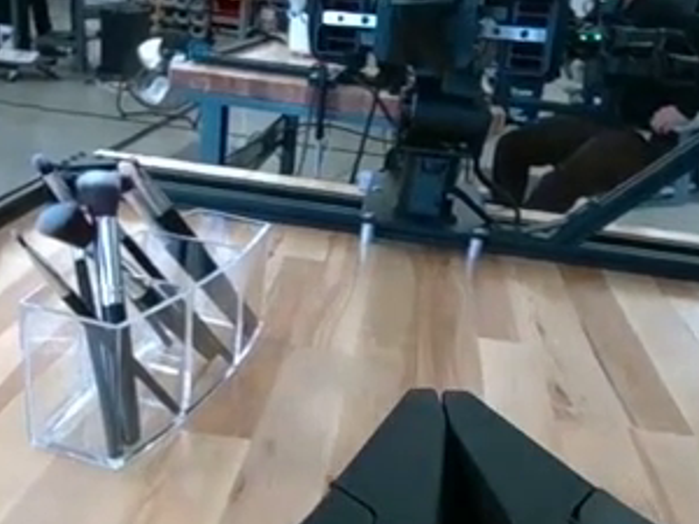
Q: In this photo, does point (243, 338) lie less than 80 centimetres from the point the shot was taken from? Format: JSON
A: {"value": true}
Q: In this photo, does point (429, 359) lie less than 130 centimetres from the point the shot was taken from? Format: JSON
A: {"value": true}
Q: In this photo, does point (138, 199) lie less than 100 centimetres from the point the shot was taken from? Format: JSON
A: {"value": true}
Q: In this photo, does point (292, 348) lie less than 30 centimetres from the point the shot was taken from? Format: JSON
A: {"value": false}
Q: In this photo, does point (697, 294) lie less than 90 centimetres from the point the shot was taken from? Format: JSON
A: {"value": true}
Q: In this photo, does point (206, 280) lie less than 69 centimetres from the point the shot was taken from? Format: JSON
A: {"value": true}
